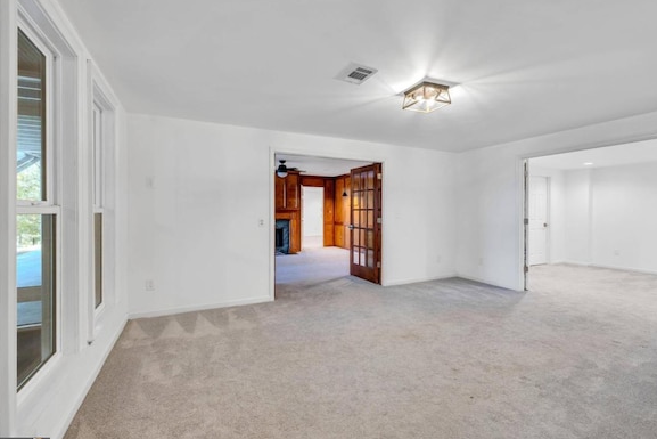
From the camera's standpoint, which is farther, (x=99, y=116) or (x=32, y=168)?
(x=99, y=116)

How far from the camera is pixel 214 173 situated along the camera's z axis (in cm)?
401

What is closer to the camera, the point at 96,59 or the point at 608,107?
the point at 96,59

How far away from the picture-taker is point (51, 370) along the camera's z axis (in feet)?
6.07

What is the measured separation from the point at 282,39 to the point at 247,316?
287 centimetres

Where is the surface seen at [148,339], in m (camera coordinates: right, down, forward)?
(-1.69, 1.13, 3.07)

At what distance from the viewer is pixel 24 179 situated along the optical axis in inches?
67.5

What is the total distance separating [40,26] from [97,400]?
7.21 feet

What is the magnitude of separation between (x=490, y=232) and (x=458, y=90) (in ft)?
10.3

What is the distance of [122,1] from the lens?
1.71 meters

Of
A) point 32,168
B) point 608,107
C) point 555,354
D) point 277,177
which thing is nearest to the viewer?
point 32,168

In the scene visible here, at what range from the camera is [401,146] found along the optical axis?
5264mm

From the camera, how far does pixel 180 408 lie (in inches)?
79.4

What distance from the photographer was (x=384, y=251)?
514cm

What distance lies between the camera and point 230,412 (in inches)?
77.8

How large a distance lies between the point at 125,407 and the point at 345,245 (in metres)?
8.65

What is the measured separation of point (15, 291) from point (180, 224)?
2.65 metres

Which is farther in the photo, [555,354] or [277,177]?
[277,177]

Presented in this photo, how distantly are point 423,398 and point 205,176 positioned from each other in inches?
131

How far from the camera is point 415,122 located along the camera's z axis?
12.5ft

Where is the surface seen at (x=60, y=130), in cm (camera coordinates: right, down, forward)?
(-160, -53, 197)

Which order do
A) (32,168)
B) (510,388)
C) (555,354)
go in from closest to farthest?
(32,168), (510,388), (555,354)

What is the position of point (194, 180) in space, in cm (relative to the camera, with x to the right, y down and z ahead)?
(-161, -47, 391)
